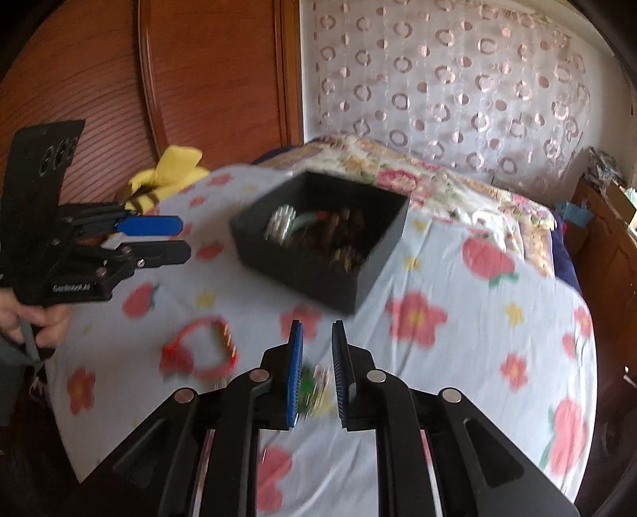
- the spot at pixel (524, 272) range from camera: 22.6 cm
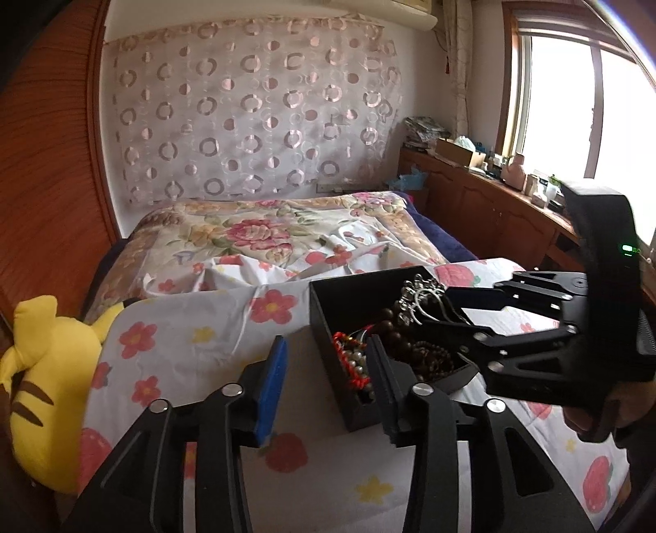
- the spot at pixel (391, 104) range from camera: 169.6 cm
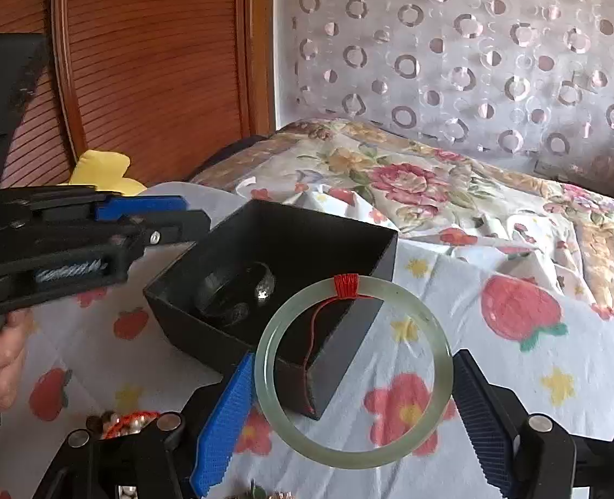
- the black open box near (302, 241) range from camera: 26.9 cm
